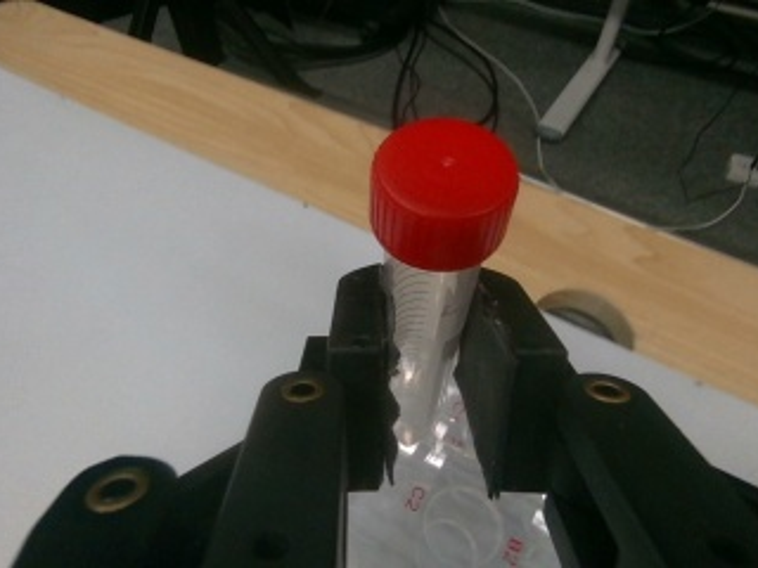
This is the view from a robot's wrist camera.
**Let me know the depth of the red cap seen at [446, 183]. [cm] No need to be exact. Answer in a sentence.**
Seen from the camera, the red cap seen at [446, 183] lies at a depth of 6 centimetres.

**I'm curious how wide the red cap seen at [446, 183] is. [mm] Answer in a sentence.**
The physical width of the red cap seen at [446, 183] comes out to 16 millimetres.

